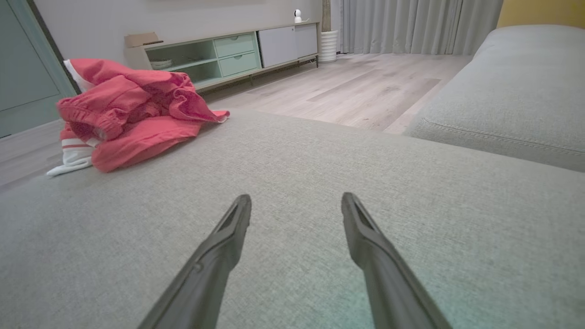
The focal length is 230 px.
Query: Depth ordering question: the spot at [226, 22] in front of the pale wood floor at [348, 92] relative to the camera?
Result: No
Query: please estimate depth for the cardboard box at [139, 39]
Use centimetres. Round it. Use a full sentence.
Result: The cardboard box at [139, 39] is at a depth of 160 cm.
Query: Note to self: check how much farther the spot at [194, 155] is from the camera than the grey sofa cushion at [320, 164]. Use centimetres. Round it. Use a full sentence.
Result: Measured from the camera, the spot at [194, 155] sits behind the grey sofa cushion at [320, 164] by 6 cm.
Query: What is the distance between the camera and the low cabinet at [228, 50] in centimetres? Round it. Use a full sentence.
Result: From the viewpoint of this photo, the low cabinet at [228, 50] is 190 cm away.
